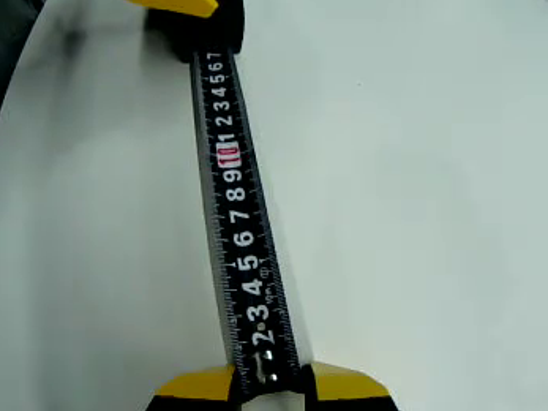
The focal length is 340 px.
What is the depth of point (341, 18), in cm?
19.9
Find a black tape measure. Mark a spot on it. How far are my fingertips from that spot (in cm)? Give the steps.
Where the fingertips would meet: pixel (273, 361), depth ≈ 12.5 cm
Black tape measure: pixel (247, 274), depth ≈ 12.9 cm
Forward = object depth - fingertip depth = 12.9 - 12.5 = 0.4 cm
Right of the fingertips ≈ -1.1 cm
Down from the fingertips ≈ -3.6 cm
Total distance = √(forward² + right² + down²) = √(0.4² + (-1.1)² + (-3.6)²) = 3.8 cm
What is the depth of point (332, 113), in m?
0.17
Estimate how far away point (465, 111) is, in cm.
16.9
